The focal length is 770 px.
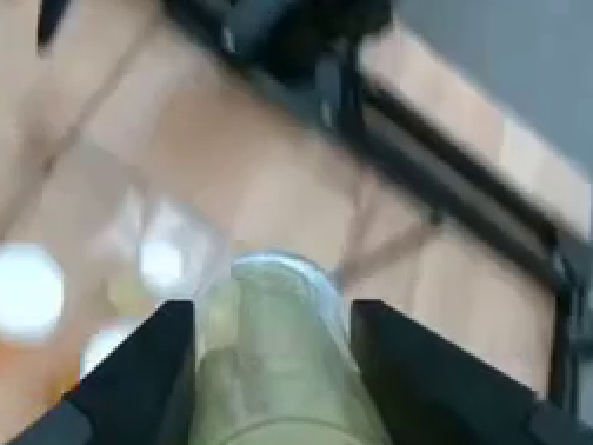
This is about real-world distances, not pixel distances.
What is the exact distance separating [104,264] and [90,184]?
0.06 m

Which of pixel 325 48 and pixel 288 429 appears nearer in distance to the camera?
pixel 288 429

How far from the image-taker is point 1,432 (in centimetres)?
39.2

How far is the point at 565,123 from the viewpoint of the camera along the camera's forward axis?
262.5 cm

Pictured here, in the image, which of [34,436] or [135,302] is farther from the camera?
[135,302]

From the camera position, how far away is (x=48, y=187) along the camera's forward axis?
0.47 m

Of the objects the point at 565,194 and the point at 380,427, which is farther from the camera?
the point at 565,194

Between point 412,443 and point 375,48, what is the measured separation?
74.1 cm

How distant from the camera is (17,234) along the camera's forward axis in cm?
44.2

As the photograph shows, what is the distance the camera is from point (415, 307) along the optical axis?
2.228ft

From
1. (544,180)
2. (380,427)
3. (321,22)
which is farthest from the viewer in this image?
(544,180)

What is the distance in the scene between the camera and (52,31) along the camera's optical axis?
318 mm

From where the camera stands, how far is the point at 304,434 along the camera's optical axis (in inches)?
3.17

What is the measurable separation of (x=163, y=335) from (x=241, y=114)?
1.872 feet

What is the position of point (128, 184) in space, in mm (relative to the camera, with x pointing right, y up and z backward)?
(-113, 25, -502)

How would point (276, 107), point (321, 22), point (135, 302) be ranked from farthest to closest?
point (276, 107), point (321, 22), point (135, 302)

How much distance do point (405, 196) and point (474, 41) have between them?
6.276 feet

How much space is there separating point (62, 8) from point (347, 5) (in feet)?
1.01

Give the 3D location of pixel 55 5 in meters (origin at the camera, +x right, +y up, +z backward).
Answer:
(-0.102, 0.092, -0.313)

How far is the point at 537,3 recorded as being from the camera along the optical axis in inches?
112.68

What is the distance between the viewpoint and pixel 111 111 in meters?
0.57

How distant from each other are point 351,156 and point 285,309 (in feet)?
2.00

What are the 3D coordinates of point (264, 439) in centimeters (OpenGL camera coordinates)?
(-0.4, -2.2, -8.0)
